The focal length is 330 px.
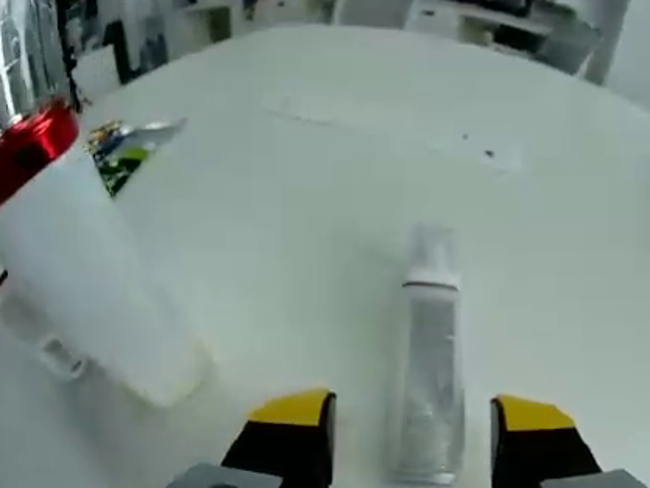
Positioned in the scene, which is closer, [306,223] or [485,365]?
[485,365]

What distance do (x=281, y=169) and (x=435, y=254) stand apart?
0.153 meters

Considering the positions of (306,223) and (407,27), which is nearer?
(306,223)

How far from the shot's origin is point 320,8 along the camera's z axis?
2006mm

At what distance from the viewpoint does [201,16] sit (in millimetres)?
2704

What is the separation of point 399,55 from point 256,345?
546 mm

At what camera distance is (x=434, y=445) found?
89mm

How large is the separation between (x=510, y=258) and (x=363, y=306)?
0.096 m

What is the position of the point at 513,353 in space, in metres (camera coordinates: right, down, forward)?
(0.089, 0.054, 0.135)

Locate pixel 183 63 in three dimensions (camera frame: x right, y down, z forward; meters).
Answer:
(-0.336, -0.386, 0.604)

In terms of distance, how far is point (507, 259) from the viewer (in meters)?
0.176

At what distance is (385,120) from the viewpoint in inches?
12.14

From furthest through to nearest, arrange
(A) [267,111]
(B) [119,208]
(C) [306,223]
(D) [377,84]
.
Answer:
(D) [377,84] > (A) [267,111] > (B) [119,208] > (C) [306,223]

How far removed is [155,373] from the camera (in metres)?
0.112

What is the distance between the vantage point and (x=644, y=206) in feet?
0.671

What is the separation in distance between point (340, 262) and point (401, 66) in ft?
1.340

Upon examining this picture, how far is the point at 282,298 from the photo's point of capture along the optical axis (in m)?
0.171
